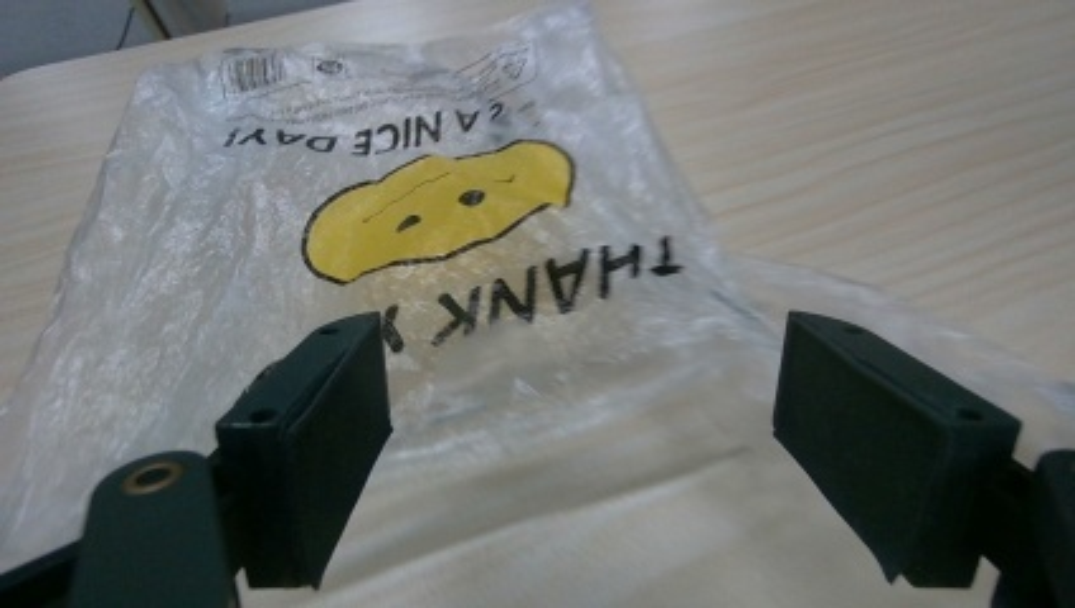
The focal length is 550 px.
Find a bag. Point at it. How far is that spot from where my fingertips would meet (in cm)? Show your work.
Where the fingertips would meet: at (584, 340), depth ≈ 11.4 cm
Bag: at (419, 254), depth ≈ 19.7 cm
Forward = object depth − fingertip depth = 19.7 − 11.4 = 8.3 cm
Right of the fingertips ≈ -5.2 cm
Down from the fingertips ≈ -2.5 cm
Total distance = √(forward² + right² + down²) = √(8.3² + (-5.2)² + (-2.5)²) = 10.1 cm
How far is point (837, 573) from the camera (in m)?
0.130
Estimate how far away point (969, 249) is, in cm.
18.6
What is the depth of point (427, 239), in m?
0.201
